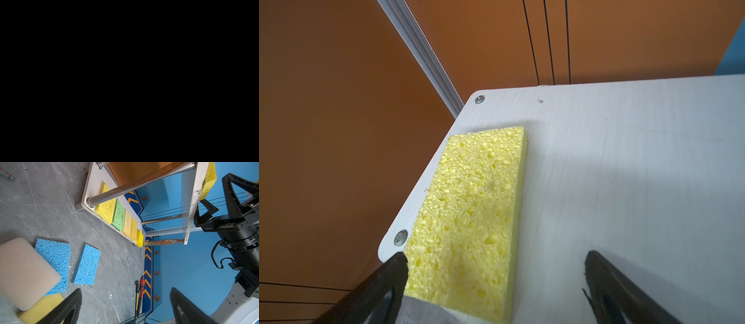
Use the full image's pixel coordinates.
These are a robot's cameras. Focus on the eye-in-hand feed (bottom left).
- Where does the whitish-pink sponge at (23, 273) sit, left or right, with respect to the gripper? Answer in a sentence.
- That's left.
- I need the approach-axis distance from the fingertips to the whitish-pink sponge at (23, 273). Tell me briefly.
- About 6.6 cm, forward only.
